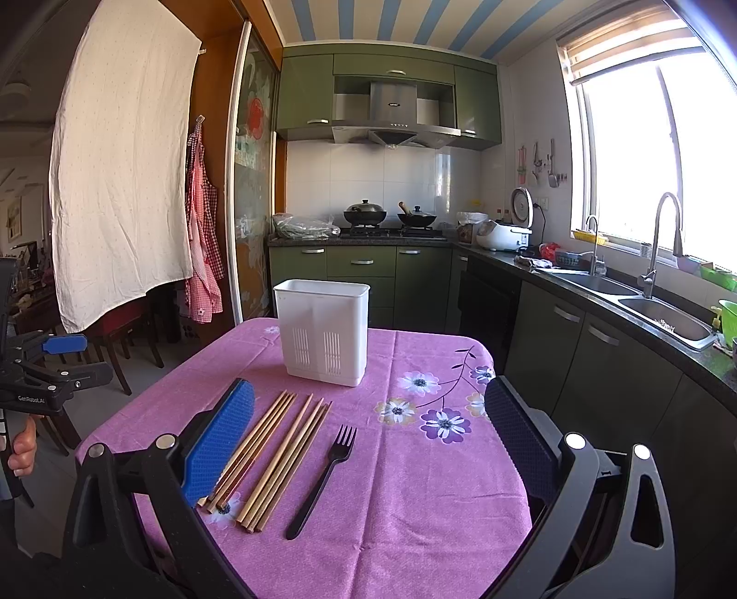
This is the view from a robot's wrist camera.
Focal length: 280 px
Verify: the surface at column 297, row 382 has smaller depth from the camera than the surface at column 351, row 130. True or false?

true

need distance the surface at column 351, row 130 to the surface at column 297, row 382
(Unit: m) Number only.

1.9

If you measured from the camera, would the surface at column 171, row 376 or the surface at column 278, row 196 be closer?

surface at column 171, row 376

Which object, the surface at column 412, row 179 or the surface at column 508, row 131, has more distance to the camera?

surface at column 412, row 179

